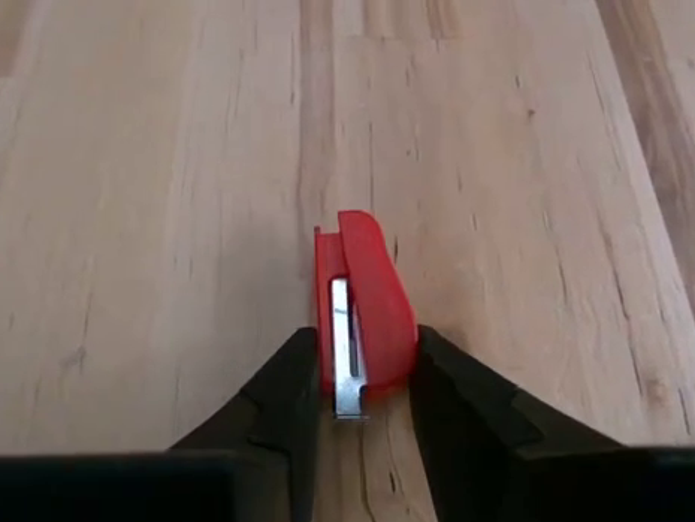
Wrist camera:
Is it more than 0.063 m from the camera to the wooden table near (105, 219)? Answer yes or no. yes
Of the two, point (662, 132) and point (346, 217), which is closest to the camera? point (346, 217)
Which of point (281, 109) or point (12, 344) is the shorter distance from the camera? point (12, 344)
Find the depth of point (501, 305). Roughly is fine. 0.11 m
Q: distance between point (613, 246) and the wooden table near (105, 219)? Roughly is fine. 0.12 m
